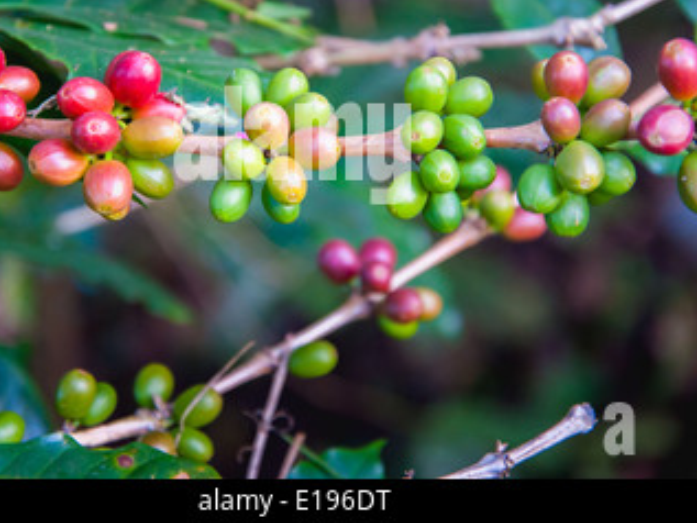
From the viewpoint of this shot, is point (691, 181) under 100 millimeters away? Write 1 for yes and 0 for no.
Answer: 0
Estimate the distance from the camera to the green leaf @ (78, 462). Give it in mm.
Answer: 249 millimeters
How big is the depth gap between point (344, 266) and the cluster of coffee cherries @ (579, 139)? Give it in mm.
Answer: 67 millimeters
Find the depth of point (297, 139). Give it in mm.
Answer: 260 millimeters
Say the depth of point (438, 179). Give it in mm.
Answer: 261 millimeters
